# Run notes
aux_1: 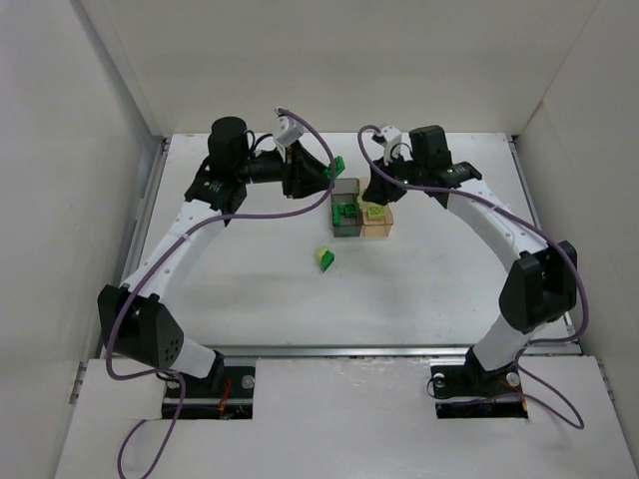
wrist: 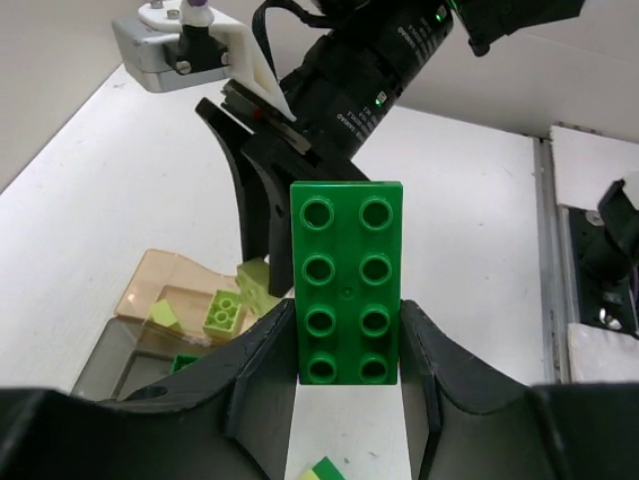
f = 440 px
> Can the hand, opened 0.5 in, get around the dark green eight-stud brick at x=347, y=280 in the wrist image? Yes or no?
No.
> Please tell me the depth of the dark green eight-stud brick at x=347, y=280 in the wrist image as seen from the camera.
5.0 in.
